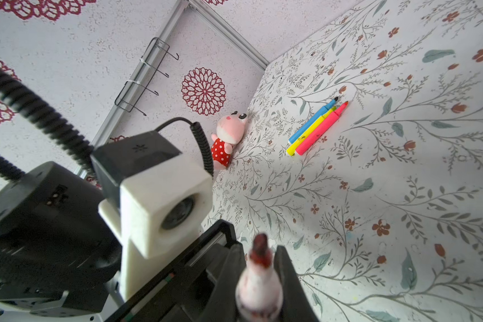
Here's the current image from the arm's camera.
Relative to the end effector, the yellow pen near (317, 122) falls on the right.
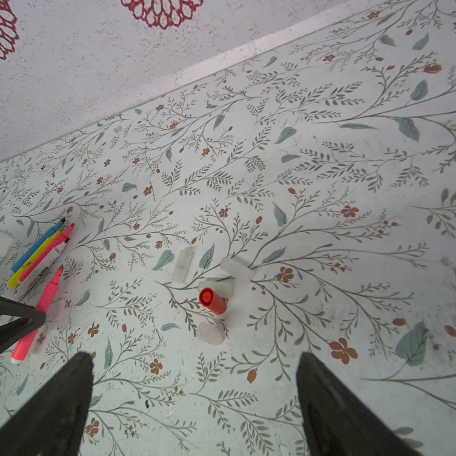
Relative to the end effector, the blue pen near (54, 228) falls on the left.
